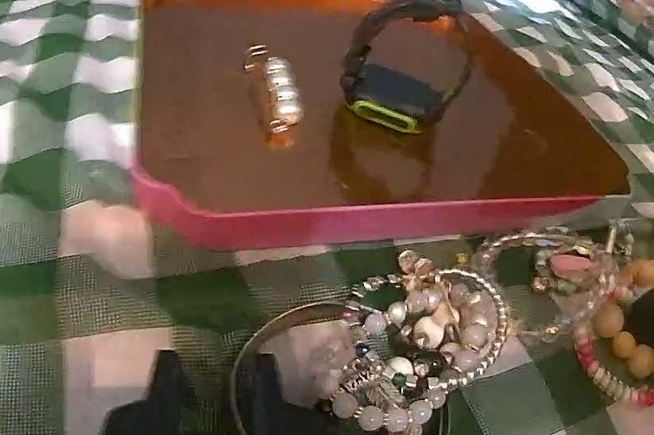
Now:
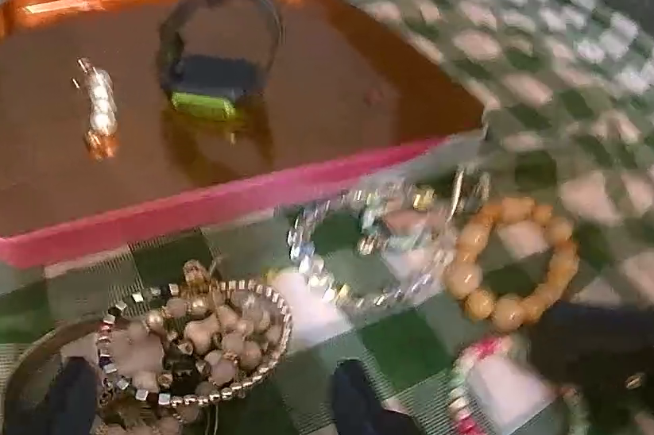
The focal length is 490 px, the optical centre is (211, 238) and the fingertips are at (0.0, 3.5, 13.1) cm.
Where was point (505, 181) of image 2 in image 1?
[640, 243]
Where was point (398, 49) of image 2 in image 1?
[549, 100]
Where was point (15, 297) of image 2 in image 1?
[201, 279]
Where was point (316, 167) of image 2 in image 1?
[496, 200]
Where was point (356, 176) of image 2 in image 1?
[530, 215]
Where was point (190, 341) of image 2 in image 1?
[425, 335]
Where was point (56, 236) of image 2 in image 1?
[253, 220]
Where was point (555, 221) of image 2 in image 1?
out of view
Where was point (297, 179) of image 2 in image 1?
[477, 207]
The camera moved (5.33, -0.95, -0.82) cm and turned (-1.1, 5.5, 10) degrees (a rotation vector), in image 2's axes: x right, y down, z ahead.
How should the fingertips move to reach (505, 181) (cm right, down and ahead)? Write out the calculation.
In image 1: (640, 243)
Lens distortion: too large to triangulate
Depth ≈ 20.0 cm
Right of the camera ≈ 13.8 cm
Down from the camera ≈ -2.7 cm
From the fingertips = (right, down, depth) - fingertips = (13.8, -2.7, 20.0) - (0.0, 3.5, 13.1) = (13.8, -6.2, 6.9) cm
If I closed now, would that point be between the fingertips? no
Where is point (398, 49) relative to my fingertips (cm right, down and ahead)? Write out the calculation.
In image 1: (549, 100)
Lens distortion: too large to triangulate
Depth ≈ 27.0 cm
Right of the camera ≈ 11.5 cm
Down from the camera ≈ -11.7 cm
From the fingertips = (right, down, depth) - fingertips = (11.5, -11.7, 27.0) - (0.0, 3.5, 13.1) = (11.5, -15.2, 13.9) cm
If I closed now, would that point be between the fingertips? no
